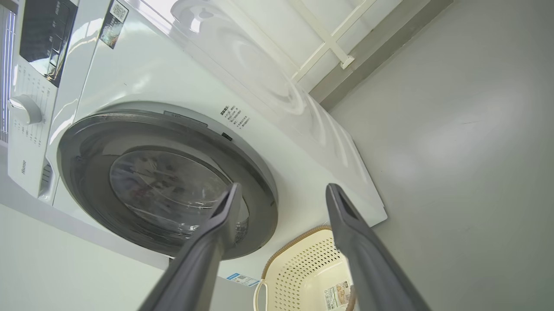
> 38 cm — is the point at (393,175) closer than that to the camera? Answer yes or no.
no
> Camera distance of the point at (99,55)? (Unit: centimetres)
The camera is 32.1 cm from the point at (99,55).
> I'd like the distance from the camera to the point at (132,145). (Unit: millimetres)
393 mm.
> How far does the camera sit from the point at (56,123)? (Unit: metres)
Its depth is about 0.401 m.
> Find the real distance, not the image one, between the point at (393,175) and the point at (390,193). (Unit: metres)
Somewhere around 0.059 m.
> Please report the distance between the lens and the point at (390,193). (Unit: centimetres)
Around 58.8 cm.
